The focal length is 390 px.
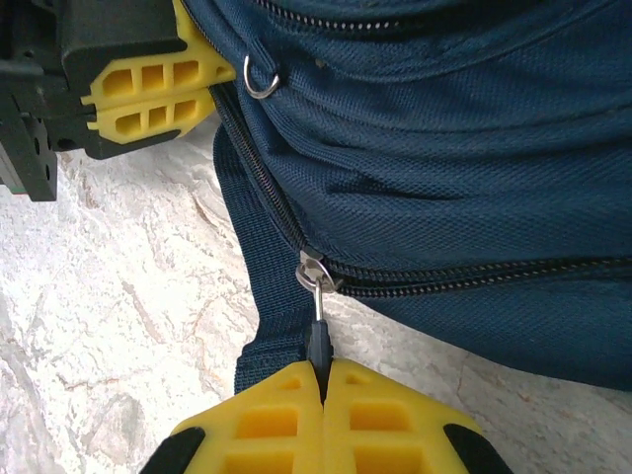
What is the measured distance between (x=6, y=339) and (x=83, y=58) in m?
0.207

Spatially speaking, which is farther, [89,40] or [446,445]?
[89,40]

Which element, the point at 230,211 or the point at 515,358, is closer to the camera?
the point at 515,358

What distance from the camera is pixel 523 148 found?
78 millimetres

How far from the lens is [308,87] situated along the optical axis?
0.326 ft

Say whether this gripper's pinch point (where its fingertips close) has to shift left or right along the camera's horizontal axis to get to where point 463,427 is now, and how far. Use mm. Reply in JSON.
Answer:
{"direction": "right", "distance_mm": 23}

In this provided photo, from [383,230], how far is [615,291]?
5.5cm

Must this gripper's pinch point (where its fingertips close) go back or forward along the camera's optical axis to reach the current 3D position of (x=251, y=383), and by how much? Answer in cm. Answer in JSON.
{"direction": "forward", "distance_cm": 4.1}

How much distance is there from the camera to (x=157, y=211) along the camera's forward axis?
0.684 feet

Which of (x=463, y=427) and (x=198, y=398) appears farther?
(x=198, y=398)

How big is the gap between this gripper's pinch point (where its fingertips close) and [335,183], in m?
0.050

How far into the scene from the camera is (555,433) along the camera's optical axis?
11.0 centimetres

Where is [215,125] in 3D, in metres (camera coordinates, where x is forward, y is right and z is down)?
(0.208, -0.055, -0.060)

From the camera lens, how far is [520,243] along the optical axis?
8.3 centimetres

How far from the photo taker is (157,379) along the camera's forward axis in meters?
0.176

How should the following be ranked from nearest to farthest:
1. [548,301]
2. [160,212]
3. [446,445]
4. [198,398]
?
[446,445] < [548,301] < [198,398] < [160,212]

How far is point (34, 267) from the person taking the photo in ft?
0.799

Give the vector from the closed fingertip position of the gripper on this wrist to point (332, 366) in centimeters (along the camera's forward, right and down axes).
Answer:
(-0.6, 0.2, -0.6)

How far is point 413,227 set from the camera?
9.1 cm

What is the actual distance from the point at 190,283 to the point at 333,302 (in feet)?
0.247

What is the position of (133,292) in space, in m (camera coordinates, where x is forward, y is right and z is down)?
(0.199, -0.095, 0.029)

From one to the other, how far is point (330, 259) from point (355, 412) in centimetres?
5.2

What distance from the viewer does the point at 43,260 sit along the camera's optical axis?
241 mm

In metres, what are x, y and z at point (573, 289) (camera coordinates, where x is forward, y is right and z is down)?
(0.092, 0.062, 0.013)

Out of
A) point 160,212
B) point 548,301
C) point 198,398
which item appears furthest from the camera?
point 160,212

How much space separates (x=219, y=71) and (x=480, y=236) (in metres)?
0.105
